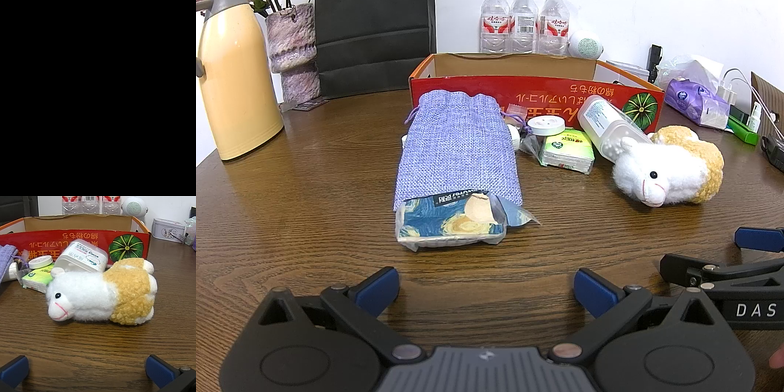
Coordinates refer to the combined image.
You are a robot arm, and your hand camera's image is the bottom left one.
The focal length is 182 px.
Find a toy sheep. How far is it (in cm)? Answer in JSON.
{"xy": [102, 292], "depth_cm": 17.0}
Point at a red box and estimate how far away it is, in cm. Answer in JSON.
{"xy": [63, 242], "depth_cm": 29.1}
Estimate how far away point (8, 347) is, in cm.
17.3
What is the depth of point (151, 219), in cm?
55.9
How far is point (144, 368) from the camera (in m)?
0.154
